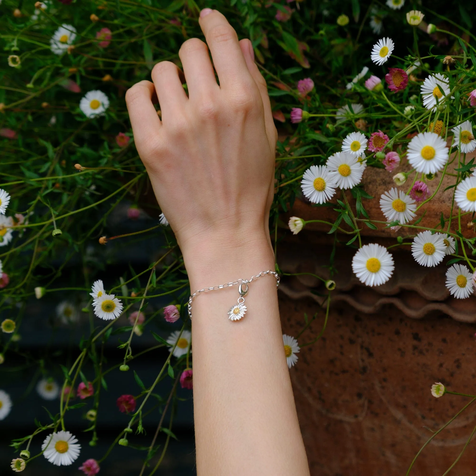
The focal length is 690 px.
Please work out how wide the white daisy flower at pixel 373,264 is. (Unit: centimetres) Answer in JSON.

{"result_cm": 2.5}

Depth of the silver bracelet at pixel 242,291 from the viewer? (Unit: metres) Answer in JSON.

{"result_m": 0.396}

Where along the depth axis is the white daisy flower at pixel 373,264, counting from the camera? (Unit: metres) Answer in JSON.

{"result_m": 0.423}

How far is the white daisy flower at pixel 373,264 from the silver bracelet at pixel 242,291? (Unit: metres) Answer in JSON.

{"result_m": 0.085}

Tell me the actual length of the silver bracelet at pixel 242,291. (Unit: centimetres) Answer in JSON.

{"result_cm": 5.4}

